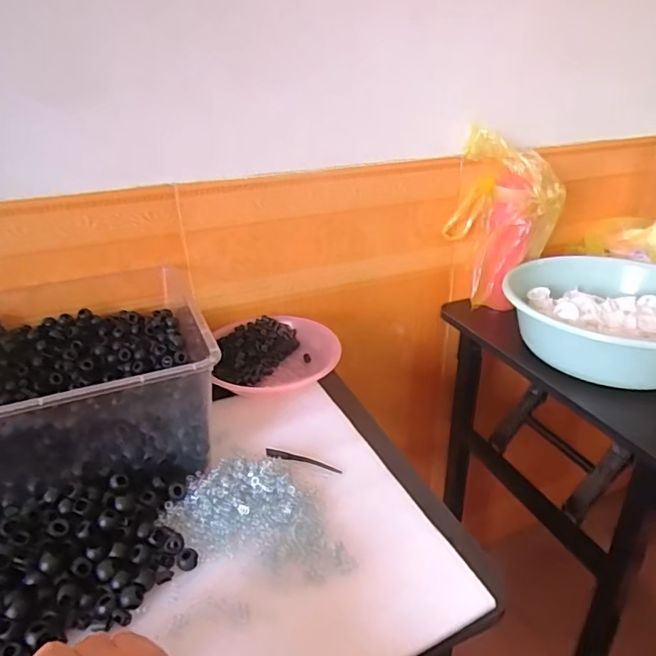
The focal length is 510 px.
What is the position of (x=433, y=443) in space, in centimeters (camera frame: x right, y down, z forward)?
(21.9, 24.1, 106.2)

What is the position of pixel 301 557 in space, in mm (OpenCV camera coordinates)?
(-23, 193, 430)

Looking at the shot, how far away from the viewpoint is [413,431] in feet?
3.42

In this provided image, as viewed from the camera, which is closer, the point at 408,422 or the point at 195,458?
the point at 195,458

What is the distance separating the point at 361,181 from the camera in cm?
75.1

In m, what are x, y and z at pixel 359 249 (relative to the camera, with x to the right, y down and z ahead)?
(0.048, -0.123, 0.796)

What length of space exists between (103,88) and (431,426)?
0.82m

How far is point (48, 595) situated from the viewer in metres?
0.38

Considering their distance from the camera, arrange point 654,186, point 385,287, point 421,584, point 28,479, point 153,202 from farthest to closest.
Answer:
point 654,186 → point 385,287 → point 153,202 → point 28,479 → point 421,584

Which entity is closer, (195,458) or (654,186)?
(195,458)

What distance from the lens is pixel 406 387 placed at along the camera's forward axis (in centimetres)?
99.1

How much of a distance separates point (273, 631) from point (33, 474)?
25.3cm

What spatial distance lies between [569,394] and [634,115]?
2.456ft

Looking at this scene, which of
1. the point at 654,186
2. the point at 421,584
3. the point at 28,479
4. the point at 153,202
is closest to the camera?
the point at 421,584

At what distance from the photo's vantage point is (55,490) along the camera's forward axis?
447 mm

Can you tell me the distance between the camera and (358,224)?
2.537 feet

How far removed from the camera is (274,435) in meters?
0.59

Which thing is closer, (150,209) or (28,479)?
(28,479)

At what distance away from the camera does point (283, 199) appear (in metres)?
0.71

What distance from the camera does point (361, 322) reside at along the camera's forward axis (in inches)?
34.21

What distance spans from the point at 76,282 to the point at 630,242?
0.89 metres

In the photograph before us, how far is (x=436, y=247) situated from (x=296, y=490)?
0.52 m

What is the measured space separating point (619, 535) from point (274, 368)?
1.602 ft
